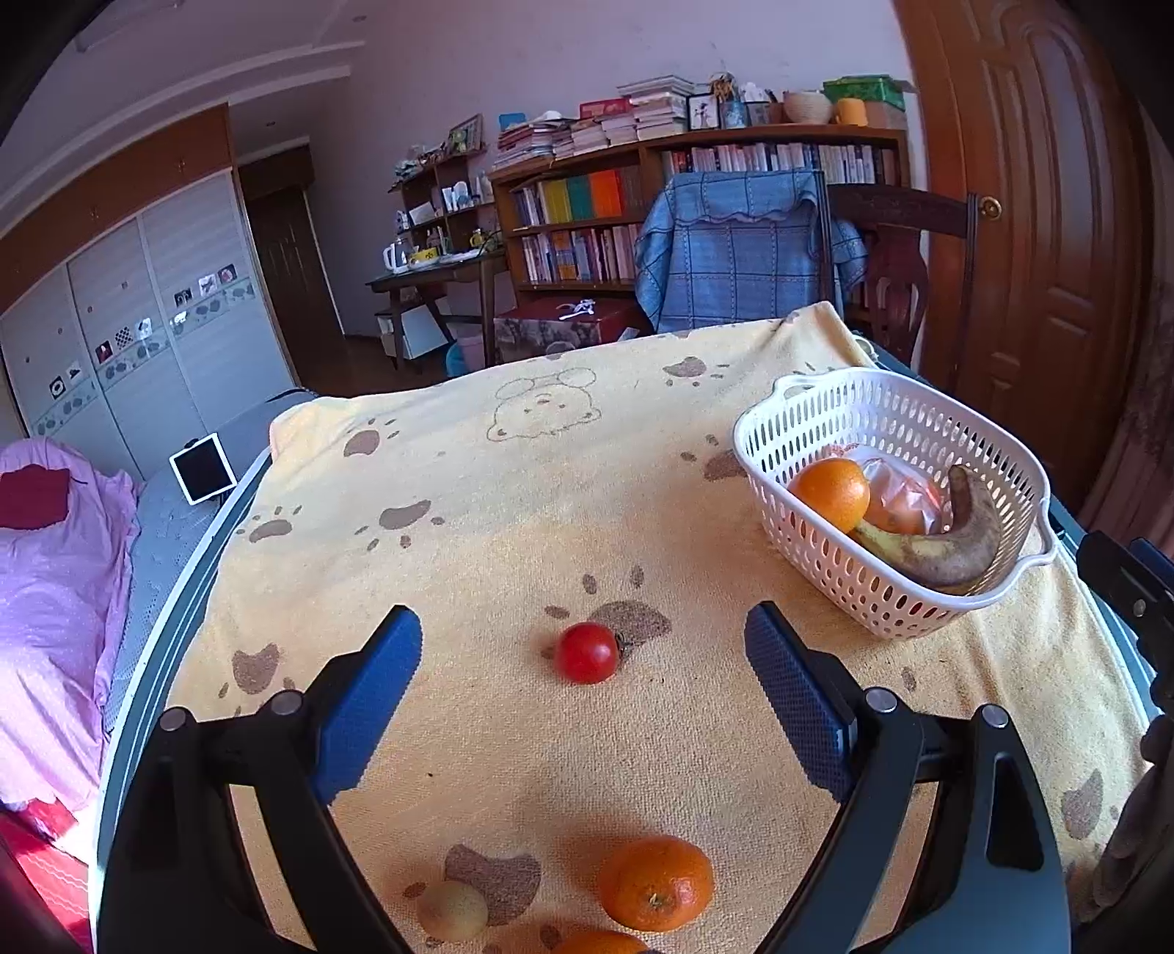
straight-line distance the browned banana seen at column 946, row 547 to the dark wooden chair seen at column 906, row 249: 97.8 centimeters.
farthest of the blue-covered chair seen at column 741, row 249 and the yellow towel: The blue-covered chair.
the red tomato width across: 3.1 centimeters.
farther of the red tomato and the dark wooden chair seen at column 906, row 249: The dark wooden chair.
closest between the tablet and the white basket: The white basket.
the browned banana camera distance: 15.6 centimeters.
